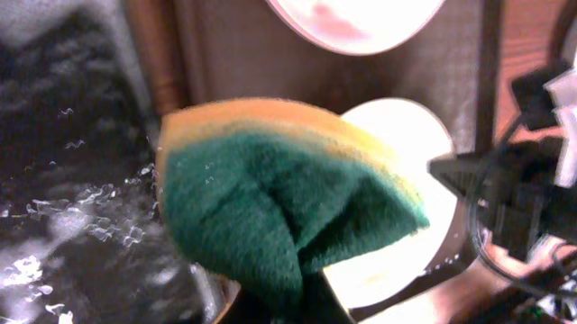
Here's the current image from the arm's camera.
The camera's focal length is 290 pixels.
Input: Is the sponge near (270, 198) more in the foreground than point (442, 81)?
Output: yes
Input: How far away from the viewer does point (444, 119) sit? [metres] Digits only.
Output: 0.299
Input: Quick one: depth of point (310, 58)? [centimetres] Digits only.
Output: 23.1
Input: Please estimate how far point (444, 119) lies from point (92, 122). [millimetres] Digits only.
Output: 306
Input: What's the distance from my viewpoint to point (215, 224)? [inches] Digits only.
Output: 3.5
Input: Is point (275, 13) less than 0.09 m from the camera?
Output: no
